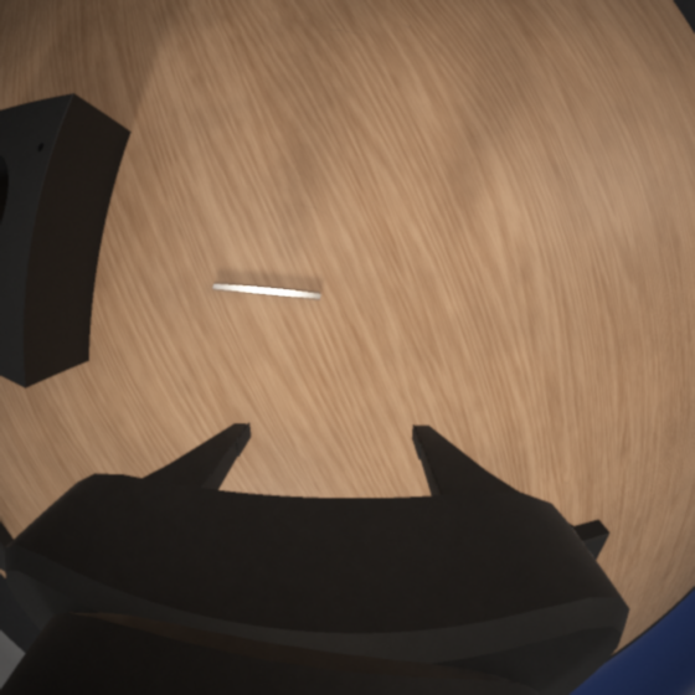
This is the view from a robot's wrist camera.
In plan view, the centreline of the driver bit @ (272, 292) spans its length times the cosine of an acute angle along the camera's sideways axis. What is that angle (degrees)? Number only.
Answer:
7
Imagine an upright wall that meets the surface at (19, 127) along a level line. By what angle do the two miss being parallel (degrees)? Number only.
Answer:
90
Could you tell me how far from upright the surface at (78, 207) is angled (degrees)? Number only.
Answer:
0
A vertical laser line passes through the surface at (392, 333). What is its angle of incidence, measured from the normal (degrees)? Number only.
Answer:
0
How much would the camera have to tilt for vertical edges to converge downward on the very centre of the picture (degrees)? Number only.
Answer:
12
